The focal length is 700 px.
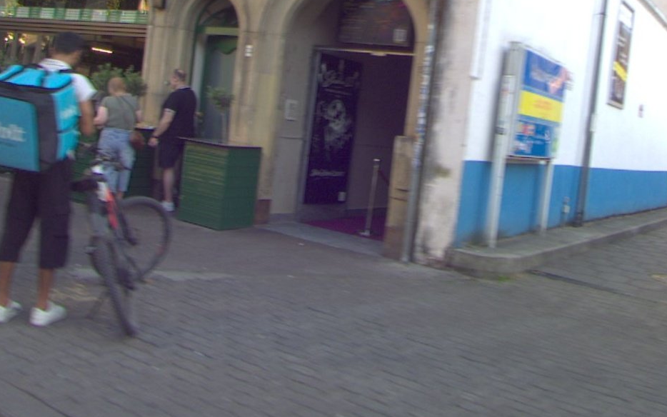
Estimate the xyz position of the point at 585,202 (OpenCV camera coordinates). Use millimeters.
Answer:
(4029, -85, 11037)

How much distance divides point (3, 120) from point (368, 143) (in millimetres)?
7315

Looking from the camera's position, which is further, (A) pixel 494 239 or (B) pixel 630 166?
(B) pixel 630 166

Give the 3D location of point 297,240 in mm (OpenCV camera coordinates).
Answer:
(-414, 357, 8416)

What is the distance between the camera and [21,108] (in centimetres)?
407

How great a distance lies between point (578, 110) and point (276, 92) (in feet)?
15.2

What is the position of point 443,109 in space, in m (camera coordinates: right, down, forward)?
(1.19, -1.03, 7.47)

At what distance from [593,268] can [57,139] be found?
6347 mm

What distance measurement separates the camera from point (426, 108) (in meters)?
7.51

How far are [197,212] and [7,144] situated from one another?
14.8 ft

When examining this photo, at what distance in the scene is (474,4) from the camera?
7194 mm

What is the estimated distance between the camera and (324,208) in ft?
33.1

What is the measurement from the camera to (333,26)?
9760mm

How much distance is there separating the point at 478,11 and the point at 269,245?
3363 mm

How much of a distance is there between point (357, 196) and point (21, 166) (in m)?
7.03

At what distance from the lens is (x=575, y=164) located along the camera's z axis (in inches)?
420

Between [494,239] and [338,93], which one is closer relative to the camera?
[494,239]

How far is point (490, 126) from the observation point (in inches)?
306

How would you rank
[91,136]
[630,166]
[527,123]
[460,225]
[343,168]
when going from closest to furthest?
[91,136], [460,225], [527,123], [343,168], [630,166]

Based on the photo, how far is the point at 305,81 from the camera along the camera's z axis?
31.0ft

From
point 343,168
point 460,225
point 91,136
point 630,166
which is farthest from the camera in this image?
point 630,166

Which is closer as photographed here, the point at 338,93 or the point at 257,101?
the point at 257,101

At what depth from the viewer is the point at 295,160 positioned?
9.53m
